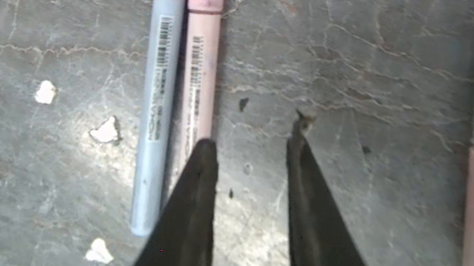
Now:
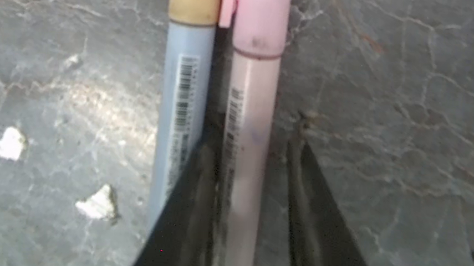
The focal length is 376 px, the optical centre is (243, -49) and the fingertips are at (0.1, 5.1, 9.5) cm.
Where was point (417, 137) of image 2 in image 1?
[322, 68]
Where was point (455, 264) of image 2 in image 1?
[351, 156]
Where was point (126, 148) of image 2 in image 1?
[125, 90]
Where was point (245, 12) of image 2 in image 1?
out of view
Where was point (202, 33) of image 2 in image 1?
[175, 1]
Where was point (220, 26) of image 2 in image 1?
out of view
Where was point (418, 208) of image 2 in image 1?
[325, 118]
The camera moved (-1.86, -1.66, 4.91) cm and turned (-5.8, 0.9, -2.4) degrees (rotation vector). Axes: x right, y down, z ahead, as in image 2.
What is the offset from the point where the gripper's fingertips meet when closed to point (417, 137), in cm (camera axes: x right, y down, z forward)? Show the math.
In image 1: (322, 68)
Lens distortion: small
Without the rotation = (322, 68) rotated by (5.8, -0.9, 2.4) degrees = (310, 30)
Parallax in x = 310 − 417 = -107 px
Pixels from centre = 310 − 243 = 67 px
Depth = (focal length × move right − pixels from centre × move ahead) / parallax = (376 × (-1.86) − 67 × 4.91) / (-107) = (-699.36 − 328.97) / (-107) = -1028.33 / (-107) = 9.6 cm
Right of the camera ≈ 4.5 cm
Down from the camera ≈ 4.5 cm
From the fingertips = (right, down, depth) − fingertips = (4.5, 4.5, 9.6) − (0.1, 5.1, 9.5) = (4.4, -0.6, 0.1) cm
Between the fingers? maybe
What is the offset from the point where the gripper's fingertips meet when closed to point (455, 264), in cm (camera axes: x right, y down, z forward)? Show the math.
In image 1: (351, 156)
Lens distortion: small
Without the rotation = (351, 156) rotated by (5.8, -0.9, 2.4) degrees = (332, 112)
Parallax in y = 112 − 264 = -152 px
Pixels from centre = 112 − (-49) = 161 px
Depth = (focal length × move down − pixels from centre × move ahead) / parallax = (376 × (-1.66) − 161 × 4.91) / (-152) = (-624.16 − 790.51) / (-152) = -1414.67 / (-152) = 9.3 cm
Right of the camera ≈ 5.3 cm
Down from the camera ≈ 7.3 cm
From the fingertips = (right, down, depth) − fingertips = (5.3, 7.3, 9.3) − (0.1, 5.1, 9.5) = (5.2, 2.2, -0.2) cm
Between the fingers? no
